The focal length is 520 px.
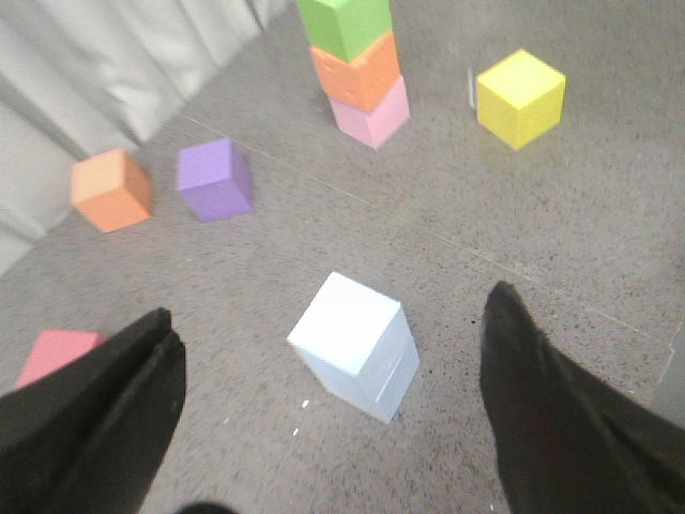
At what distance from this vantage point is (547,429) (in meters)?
0.084

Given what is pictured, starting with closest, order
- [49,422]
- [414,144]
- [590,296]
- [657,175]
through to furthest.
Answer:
1. [49,422]
2. [590,296]
3. [657,175]
4. [414,144]

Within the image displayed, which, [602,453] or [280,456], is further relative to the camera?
[280,456]

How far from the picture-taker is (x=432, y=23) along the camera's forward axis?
708mm

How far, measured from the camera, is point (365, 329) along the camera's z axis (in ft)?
1.146

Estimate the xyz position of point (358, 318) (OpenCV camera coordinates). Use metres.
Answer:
(0.010, 0.058, 0.355)

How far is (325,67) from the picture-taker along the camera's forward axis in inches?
21.25

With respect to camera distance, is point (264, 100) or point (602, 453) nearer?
point (602, 453)

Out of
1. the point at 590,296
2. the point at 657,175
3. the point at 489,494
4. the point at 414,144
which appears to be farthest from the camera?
the point at 414,144

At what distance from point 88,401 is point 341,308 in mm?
288

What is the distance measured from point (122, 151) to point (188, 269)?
0.162 m

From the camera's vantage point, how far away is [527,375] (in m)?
0.091

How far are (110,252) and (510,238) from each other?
436 millimetres

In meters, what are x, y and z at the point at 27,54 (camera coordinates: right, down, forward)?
(-0.324, -0.184, 0.542)

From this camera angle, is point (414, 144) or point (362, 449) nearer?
point (362, 449)

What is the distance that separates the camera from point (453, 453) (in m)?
0.405

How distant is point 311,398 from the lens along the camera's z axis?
453 mm

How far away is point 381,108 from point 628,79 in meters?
0.273

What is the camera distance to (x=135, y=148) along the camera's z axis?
0.697m

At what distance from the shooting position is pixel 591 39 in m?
0.627

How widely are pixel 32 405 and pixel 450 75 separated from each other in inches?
25.03

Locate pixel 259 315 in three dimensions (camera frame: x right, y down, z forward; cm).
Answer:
(-8.2, 8.0, 51.2)

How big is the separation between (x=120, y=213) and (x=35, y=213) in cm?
10.8
